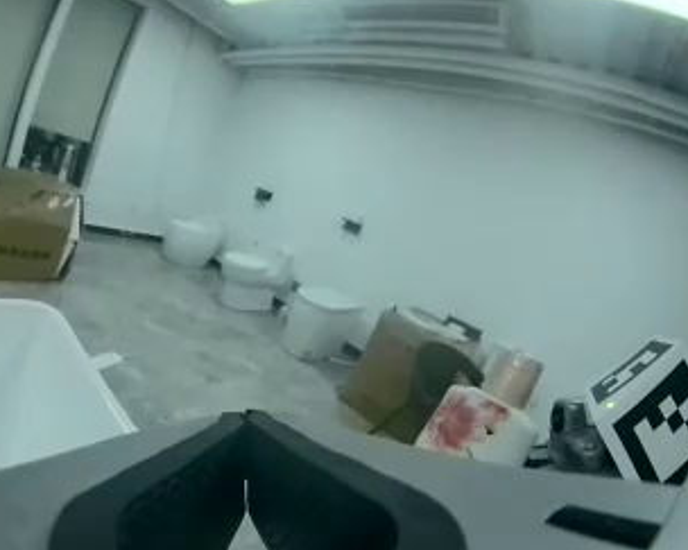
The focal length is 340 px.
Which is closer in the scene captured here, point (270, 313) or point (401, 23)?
point (401, 23)

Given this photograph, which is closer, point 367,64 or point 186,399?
point 186,399

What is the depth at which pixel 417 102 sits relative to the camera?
2999 millimetres

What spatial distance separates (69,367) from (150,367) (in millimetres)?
1065

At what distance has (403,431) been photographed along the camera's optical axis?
1.880 m

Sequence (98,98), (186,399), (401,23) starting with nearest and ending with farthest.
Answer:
(186,399) < (401,23) < (98,98)

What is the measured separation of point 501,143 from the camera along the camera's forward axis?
2729 mm

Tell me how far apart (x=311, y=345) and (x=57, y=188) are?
6.964 ft

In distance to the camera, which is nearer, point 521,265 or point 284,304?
point 521,265

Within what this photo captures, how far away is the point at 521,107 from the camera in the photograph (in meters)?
2.655

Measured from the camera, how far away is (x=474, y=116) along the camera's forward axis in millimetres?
2812

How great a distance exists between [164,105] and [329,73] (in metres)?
1.906

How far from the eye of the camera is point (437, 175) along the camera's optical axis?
2.940 meters

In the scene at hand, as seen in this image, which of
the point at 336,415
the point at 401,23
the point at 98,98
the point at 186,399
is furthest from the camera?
the point at 98,98

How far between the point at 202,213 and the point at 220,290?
1398 mm

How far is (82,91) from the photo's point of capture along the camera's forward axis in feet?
8.177

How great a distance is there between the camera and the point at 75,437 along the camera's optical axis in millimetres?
547

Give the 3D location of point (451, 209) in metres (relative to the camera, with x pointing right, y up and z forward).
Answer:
(0.902, 0.529, 2.898)

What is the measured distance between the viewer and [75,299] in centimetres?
172.5

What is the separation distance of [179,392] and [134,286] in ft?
4.158

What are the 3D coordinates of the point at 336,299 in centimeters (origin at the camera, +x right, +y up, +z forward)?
(-5.9, -19.9, 278.1)

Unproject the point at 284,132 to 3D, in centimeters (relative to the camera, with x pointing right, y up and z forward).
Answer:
(-60.7, 159.1, 358.0)

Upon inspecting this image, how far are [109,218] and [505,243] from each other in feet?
12.772
